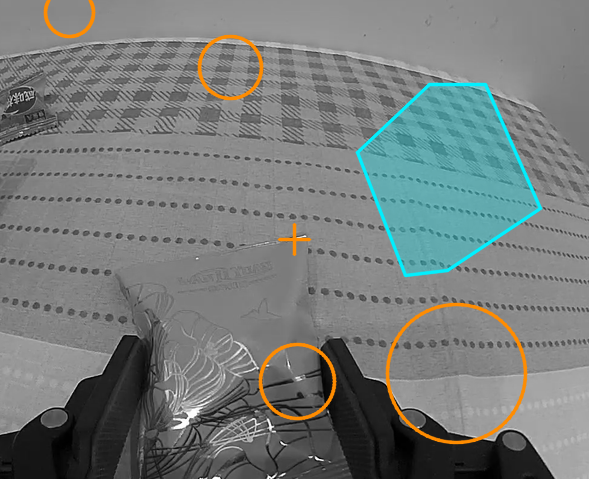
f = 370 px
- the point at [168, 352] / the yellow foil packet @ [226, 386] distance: 2.0 cm
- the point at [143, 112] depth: 21.4 cm
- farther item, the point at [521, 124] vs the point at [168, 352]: The point at [521, 124]
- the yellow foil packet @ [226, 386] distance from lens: 9.6 cm
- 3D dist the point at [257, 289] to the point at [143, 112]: 16.0 cm
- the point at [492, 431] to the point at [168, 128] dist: 22.7 cm
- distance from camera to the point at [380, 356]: 13.3 cm
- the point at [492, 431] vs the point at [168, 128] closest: The point at [492, 431]
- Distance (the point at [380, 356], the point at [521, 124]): 31.2 cm
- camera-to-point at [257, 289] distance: 12.0 cm
